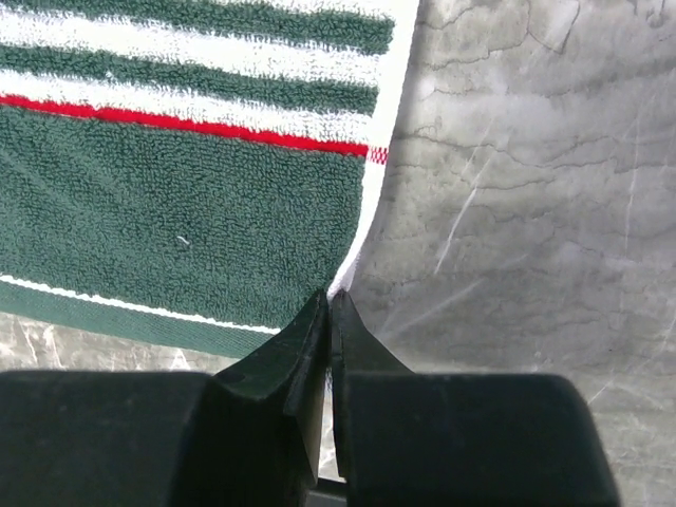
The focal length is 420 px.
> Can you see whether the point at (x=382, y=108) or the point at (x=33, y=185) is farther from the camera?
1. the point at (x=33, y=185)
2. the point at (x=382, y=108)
1
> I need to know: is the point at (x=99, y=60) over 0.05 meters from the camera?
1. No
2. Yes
2
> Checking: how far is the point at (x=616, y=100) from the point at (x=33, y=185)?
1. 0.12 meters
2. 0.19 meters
2
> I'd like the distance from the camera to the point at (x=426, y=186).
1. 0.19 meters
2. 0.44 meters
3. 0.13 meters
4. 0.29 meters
3
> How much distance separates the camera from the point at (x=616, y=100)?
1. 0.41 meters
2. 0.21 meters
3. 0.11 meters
3
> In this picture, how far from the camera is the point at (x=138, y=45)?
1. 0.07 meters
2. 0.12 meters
2
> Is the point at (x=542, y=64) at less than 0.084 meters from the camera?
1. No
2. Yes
1
